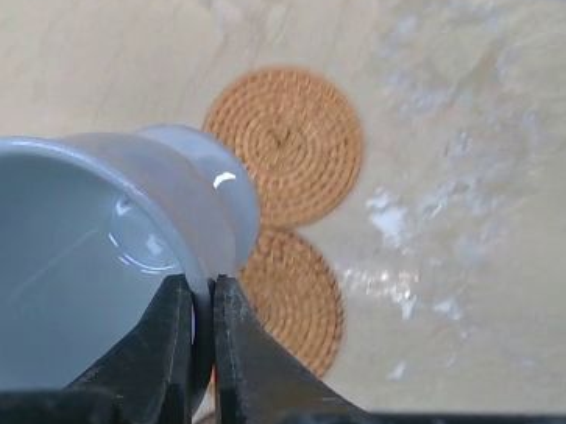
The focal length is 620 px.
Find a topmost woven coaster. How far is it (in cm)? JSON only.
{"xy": [286, 120], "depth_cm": 38.1}
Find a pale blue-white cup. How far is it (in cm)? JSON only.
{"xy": [30, 250], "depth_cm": 17.9}
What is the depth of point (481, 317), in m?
0.365
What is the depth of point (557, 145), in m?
0.370
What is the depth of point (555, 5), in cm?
37.7
